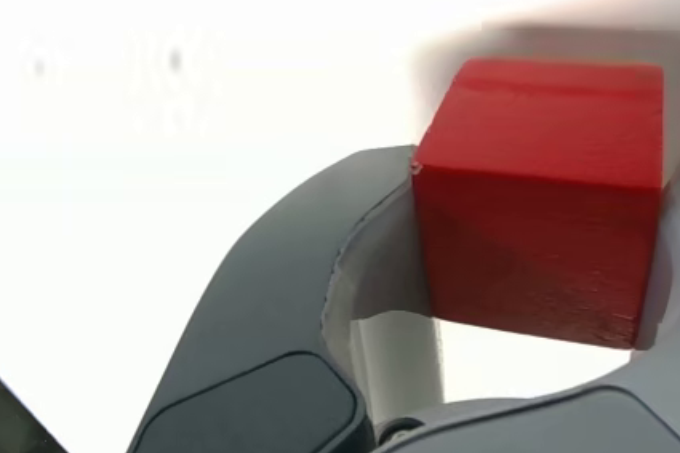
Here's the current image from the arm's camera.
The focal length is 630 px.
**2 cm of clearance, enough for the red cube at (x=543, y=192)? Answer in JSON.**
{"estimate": false}

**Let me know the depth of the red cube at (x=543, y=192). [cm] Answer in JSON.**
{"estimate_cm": 9.9}

